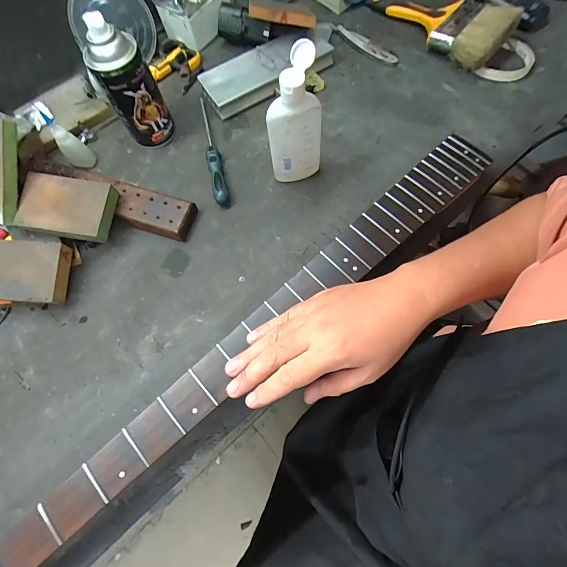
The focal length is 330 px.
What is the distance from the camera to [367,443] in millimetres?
443

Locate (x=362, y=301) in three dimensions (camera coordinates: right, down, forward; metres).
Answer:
(0.072, 0.016, 0.302)

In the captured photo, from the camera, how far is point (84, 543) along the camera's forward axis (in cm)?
31.9

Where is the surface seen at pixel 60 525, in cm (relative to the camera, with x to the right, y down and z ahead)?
(-19.4, 21.0, 28.8)

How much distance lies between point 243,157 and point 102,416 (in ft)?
1.22

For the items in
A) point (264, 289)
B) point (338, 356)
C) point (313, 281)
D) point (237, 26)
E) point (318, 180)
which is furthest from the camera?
point (237, 26)

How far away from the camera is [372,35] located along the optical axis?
55.2 cm

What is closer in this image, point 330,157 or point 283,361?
point 283,361

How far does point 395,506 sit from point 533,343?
0.28 m

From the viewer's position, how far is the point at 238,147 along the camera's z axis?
47.8 centimetres

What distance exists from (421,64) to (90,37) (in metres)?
0.45

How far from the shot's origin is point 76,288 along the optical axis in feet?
1.37

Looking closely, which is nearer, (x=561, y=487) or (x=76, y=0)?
(x=561, y=487)

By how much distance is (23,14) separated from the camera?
0.46m

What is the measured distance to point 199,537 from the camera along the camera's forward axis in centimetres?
92.3

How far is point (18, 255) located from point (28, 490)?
0.836ft

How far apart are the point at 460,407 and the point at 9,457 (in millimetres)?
466

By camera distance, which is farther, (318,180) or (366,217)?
(318,180)

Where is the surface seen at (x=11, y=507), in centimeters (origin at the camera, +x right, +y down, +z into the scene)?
(-27.8, 22.9, 33.8)

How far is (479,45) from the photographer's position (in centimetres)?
45.5

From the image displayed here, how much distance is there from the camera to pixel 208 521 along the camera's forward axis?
94.9 centimetres

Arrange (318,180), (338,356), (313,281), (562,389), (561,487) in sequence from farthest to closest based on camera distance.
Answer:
(318,180) > (313,281) > (338,356) > (562,389) > (561,487)

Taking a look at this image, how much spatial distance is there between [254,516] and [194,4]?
123.1 centimetres
